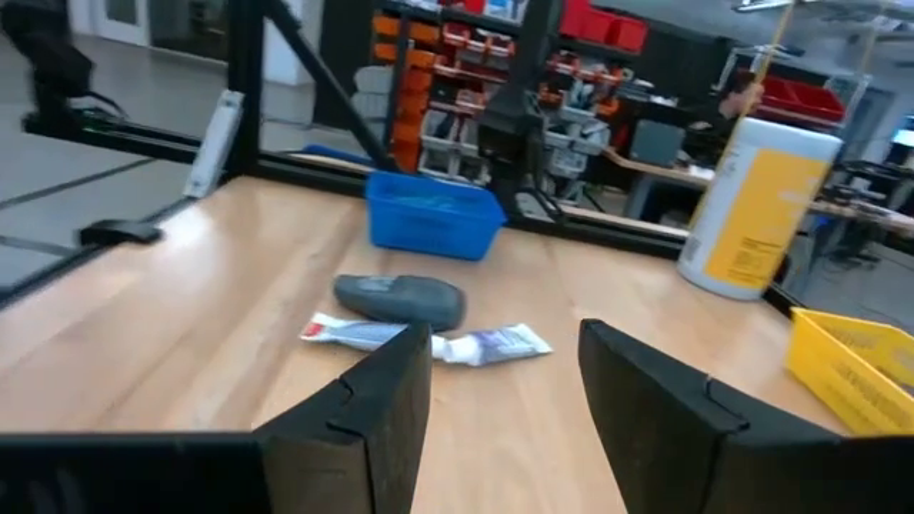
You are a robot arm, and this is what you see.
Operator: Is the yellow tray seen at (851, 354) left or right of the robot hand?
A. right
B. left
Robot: A. right
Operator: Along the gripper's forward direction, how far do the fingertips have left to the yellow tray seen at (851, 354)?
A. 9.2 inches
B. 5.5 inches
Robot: A. 9.2 inches
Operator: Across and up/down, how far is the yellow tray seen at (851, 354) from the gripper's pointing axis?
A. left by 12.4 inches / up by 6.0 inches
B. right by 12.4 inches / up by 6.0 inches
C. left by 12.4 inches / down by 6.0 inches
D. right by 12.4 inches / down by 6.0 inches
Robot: D. right by 12.4 inches / down by 6.0 inches
